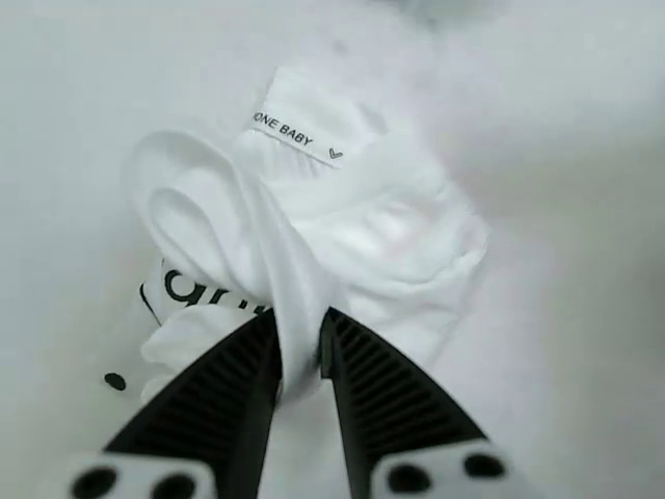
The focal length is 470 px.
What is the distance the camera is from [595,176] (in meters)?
0.181

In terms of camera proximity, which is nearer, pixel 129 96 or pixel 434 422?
pixel 434 422

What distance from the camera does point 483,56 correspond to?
0.173m

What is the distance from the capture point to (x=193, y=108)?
0.186 meters

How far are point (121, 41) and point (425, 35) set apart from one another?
115mm

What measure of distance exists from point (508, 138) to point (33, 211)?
7.84 inches

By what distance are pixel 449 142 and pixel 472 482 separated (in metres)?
0.137

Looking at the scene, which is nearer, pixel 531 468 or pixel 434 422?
pixel 434 422

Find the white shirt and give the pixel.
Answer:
[384, 230]

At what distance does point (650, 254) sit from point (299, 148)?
145mm

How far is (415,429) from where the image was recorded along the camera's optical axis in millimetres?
85

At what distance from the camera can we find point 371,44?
0.175m

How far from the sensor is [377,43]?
17.5 centimetres

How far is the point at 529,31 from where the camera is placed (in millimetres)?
169

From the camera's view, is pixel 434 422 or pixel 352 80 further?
pixel 352 80

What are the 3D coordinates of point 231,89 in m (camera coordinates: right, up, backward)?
(-0.035, 0.059, -0.183)

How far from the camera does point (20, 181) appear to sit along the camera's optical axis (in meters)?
0.202

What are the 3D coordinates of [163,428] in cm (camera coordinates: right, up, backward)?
(-2.8, -3.3, -8.5)
